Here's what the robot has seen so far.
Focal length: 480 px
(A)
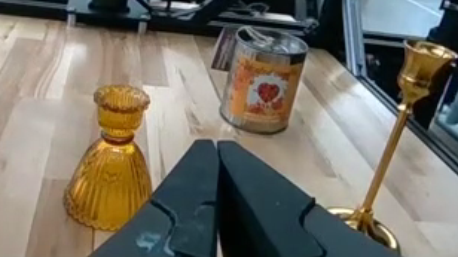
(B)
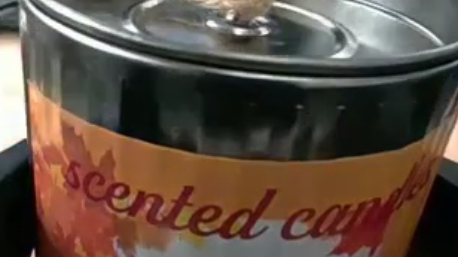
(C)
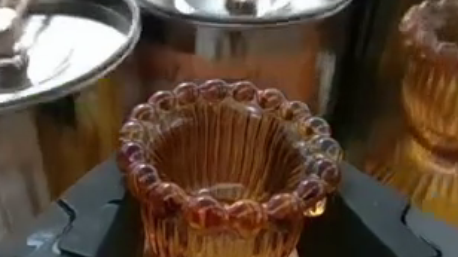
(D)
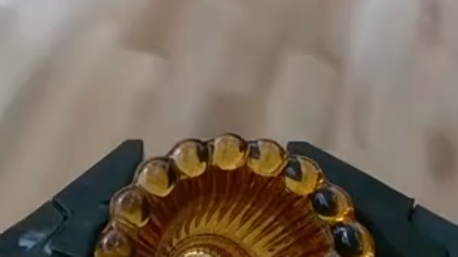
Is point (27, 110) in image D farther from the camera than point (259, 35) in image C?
Yes.
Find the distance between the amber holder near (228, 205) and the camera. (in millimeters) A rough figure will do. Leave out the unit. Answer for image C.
78
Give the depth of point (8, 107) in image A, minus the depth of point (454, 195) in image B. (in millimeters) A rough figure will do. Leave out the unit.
373
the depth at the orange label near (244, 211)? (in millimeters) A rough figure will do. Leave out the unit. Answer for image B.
64
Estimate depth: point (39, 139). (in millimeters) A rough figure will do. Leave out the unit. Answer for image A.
425
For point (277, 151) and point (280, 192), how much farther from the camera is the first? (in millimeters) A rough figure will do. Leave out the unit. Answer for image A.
417
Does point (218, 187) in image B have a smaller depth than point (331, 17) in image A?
Yes.
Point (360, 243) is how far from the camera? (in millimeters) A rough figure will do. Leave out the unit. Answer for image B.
73
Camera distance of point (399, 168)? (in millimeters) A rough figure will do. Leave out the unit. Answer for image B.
70
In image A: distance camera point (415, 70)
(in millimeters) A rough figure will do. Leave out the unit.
322
